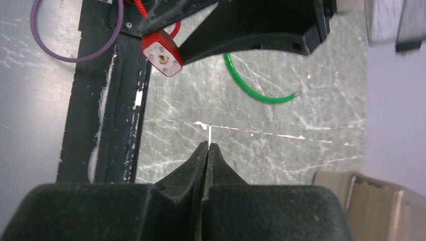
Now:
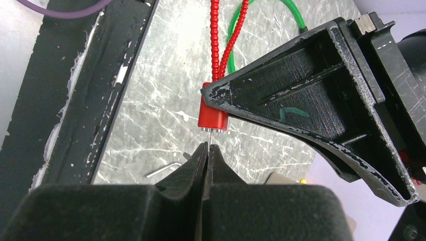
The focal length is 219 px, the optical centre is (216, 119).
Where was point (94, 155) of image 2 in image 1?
[129, 172]
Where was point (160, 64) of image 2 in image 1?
[168, 84]
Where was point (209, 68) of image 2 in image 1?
[213, 78]
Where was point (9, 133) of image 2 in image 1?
[61, 159]
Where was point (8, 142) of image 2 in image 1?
[61, 168]
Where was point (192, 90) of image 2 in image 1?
[203, 100]
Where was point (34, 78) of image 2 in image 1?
[74, 113]
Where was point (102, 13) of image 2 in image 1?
[115, 55]
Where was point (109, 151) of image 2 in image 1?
[141, 167]
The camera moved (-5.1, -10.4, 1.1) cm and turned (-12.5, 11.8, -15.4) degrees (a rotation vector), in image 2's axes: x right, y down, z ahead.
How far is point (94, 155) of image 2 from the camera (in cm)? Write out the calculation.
In image 1: (129, 172)
Lens distortion: small
With the camera's turn undone = (129, 172) rotated by (12.5, -11.8, 15.4) degrees = (68, 93)
Shift in y = 93 - 155 = -62 px
Pixels from centre = 93 - 119 = -26 px
Depth = (focal length * move down - pixels from centre * move ahead) / shift = (219 * (-10.4) - (-26) * 1.1) / (-62) = (-2277.6 - (-28.6)) / (-62) = -2249 / (-62) = 36.3 cm
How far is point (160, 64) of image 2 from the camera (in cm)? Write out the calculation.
In image 1: (168, 84)
Lens distortion: small
With the camera's turn undone = (168, 84) rotated by (12.5, -11.8, 15.4) degrees = (133, 8)
Shift in y = 8 - 64 = -56 px
Pixels from centre = 8 - 119 = -111 px
Depth = (focal length * move down - pixels from centre * move ahead) / shift = (219 * (-10.4) - (-111) * 1.1) / (-56) = (-2277.6 - (-122.1)) / (-56) = -2155.5 / (-56) = 38.5 cm
